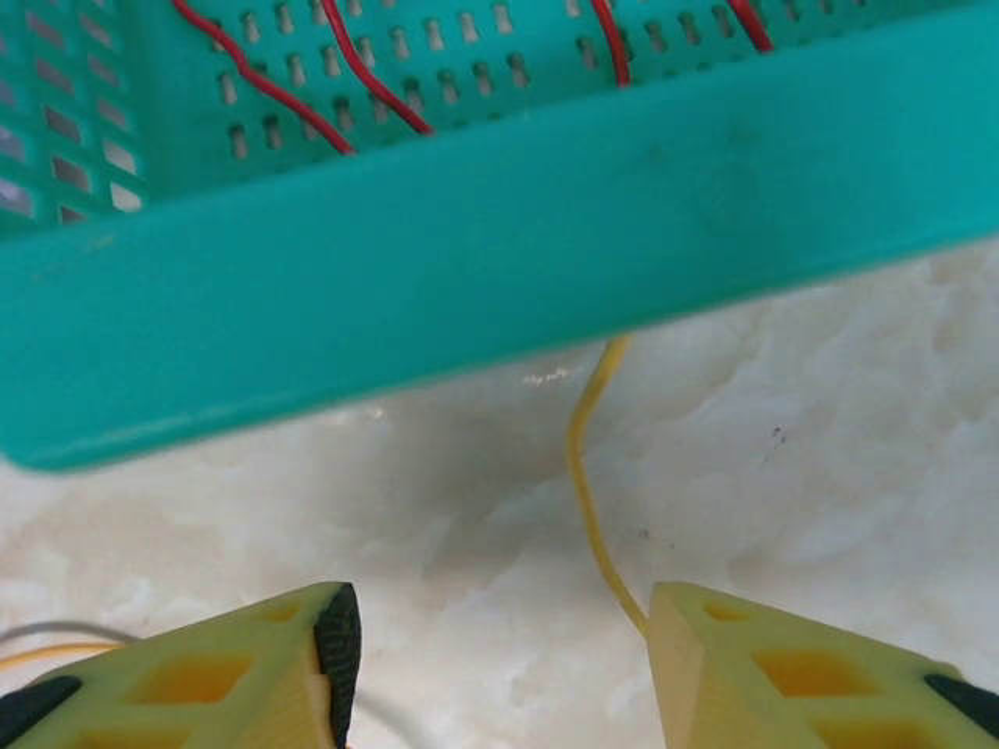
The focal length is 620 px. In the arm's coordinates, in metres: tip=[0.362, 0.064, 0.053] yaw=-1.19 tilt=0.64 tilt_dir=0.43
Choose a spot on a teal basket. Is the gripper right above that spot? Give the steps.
Teal basket: at (286, 276)
Spot straight below the gripper: (509, 576)
Offset right in the picture ≈ -0.012 m
Offset up in the picture ≈ 0.031 m
Picture right, in the arm's axes = (cos(yaw), sin(yaw)) = (cos(-1.19), sin(-1.19)) = (0.372, -0.928)
Picture up, in the arm's axes = (-sin(yaw), cos(yaw)) = (0.928, 0.372)
Move = offset right × picture right + offset up × picture up = -0.012 × (0.372, -0.928) + 0.031 × (0.928, 0.372) = (0.024, 0.023) m
Goal = tip + move = (0.362, 0.064) + (0.024, 0.023) = (0.386, 0.087) m
Length of the move = √(0.024² + 0.023²) = 0.033 m
Lined up (within 0.02 m)? 0.033 ≥ 0.02, so no
